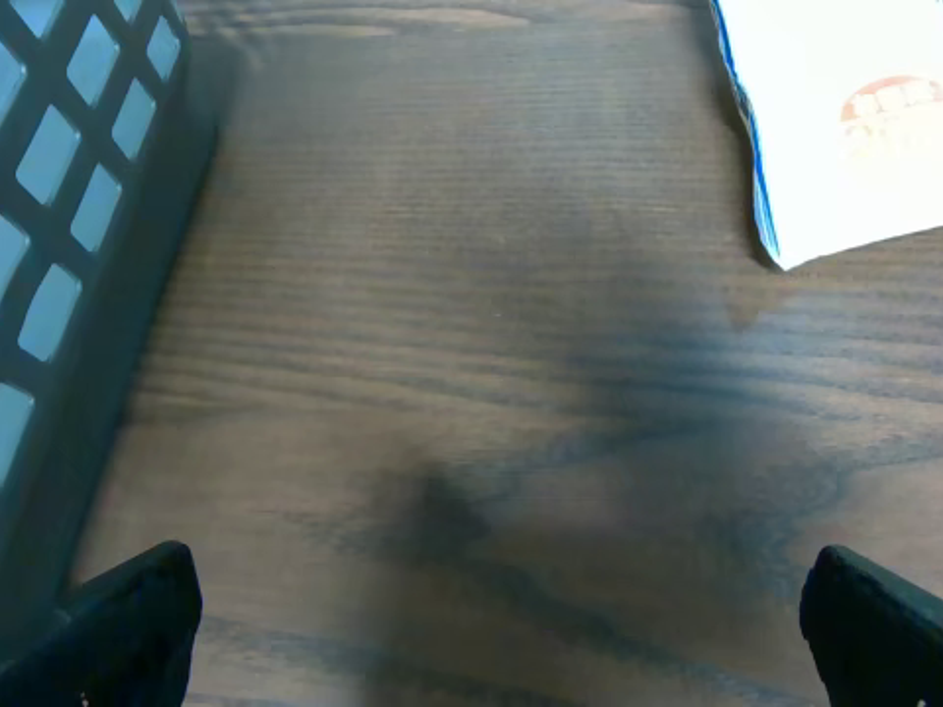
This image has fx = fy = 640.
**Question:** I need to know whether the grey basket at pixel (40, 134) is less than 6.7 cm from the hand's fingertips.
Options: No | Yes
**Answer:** No

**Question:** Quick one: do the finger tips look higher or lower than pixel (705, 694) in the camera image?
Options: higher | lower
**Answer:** higher

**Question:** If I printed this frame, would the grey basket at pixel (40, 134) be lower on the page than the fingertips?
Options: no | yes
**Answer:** no

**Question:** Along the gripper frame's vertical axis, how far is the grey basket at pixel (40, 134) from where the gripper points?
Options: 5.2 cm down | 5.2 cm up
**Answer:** 5.2 cm up

